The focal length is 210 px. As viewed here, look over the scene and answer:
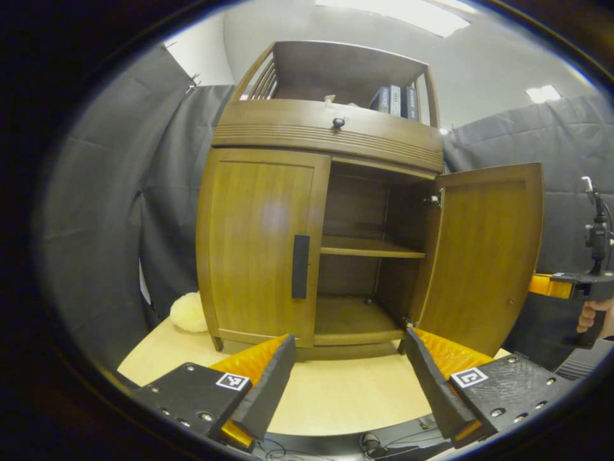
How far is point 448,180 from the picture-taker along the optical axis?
1.220ft

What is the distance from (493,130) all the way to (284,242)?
4.116 feet

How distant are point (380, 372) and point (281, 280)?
0.461 meters

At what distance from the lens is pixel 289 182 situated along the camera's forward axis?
1.361 feet

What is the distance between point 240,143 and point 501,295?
0.616 meters

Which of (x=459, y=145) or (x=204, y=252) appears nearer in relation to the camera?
(x=204, y=252)

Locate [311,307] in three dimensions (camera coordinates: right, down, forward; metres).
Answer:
(0.004, 0.206, 0.458)

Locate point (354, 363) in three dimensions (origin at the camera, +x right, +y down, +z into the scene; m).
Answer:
(0.127, 0.492, 0.522)

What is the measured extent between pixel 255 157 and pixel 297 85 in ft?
1.808

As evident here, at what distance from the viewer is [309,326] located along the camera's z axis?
0.467 m

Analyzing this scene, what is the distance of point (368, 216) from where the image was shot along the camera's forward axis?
80.7 cm

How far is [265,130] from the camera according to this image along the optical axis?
0.394 meters

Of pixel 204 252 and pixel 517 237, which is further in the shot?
pixel 204 252

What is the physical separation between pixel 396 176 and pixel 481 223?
0.268 meters

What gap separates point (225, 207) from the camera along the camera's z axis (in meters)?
0.412

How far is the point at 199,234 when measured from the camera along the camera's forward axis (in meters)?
0.416

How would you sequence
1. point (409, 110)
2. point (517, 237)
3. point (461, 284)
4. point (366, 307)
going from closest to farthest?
point (517, 237)
point (461, 284)
point (409, 110)
point (366, 307)

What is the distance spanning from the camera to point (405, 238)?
0.592 metres

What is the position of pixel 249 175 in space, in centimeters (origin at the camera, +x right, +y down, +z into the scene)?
(-12.4, -12.9, 40.7)

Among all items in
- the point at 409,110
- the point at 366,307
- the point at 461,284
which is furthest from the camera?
the point at 366,307

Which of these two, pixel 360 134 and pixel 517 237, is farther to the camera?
pixel 360 134

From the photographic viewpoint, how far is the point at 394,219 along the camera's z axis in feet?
2.259

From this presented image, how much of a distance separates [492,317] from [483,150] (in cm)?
109.5
